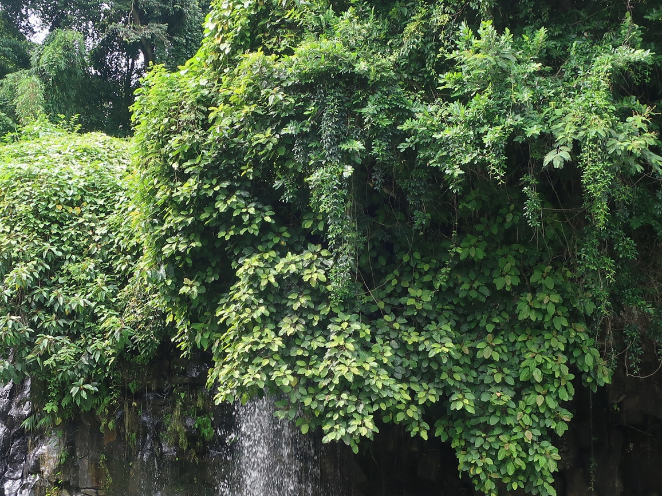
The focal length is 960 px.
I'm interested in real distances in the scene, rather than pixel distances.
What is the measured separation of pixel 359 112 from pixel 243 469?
5.13 m

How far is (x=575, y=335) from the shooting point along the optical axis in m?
9.84

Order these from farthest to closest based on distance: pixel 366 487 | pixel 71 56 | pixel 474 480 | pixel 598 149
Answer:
pixel 71 56, pixel 366 487, pixel 474 480, pixel 598 149

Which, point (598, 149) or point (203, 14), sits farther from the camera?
point (203, 14)

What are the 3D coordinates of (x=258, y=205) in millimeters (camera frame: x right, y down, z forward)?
(-777, -445, 10315)

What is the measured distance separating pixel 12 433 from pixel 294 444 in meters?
4.09

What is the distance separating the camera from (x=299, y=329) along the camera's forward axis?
9.72 metres

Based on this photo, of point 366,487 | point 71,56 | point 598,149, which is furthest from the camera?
point 71,56

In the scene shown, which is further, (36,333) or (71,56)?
(71,56)

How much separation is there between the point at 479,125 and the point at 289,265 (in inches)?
95.0

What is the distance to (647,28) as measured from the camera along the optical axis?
9979mm

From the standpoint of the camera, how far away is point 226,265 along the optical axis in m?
10.7

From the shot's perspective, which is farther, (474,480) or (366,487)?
(366,487)

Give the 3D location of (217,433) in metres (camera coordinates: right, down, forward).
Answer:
(-1.48, 2.44, 12.39)

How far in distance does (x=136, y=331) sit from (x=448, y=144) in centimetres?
507

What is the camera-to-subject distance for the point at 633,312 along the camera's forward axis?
10661 mm

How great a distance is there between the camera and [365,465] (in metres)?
12.2

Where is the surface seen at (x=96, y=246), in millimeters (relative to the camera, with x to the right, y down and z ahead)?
(-3157, -5, 12915)

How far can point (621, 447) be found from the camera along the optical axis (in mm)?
11784

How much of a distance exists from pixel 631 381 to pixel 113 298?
663 cm

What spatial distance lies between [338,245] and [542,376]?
248 cm

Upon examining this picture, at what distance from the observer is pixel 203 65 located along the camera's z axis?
1119 centimetres

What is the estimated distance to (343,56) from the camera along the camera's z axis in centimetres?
962
